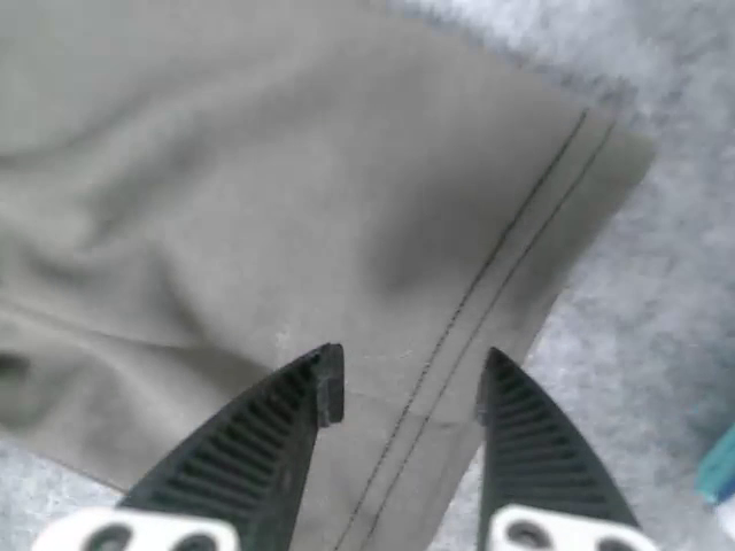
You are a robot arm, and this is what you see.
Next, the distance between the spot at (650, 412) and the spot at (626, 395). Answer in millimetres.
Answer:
11
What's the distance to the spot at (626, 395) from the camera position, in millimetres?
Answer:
162
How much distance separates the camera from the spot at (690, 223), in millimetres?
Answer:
143
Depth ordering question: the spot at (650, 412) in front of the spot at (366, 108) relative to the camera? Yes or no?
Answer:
No
